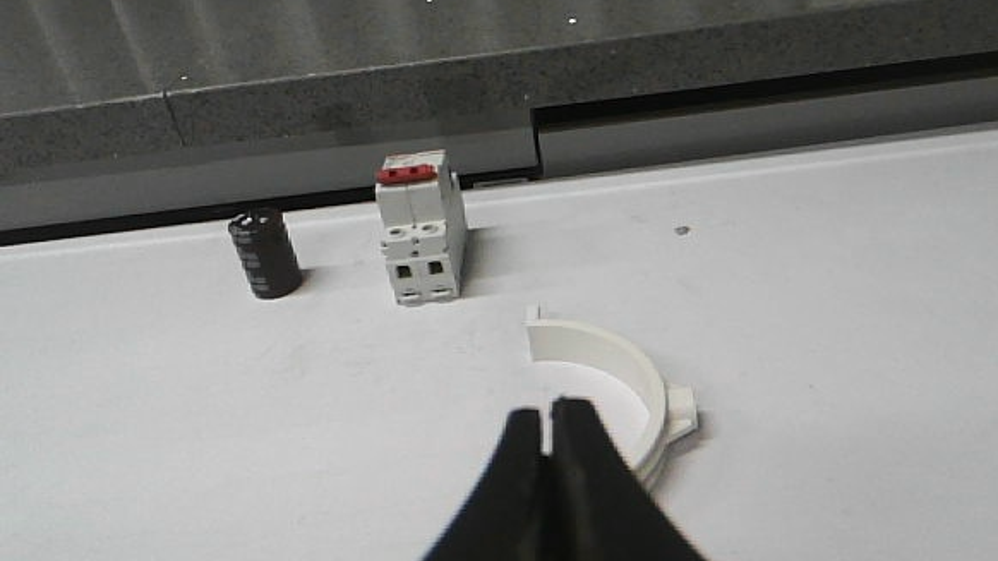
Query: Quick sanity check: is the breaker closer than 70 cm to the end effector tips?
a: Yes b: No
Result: a
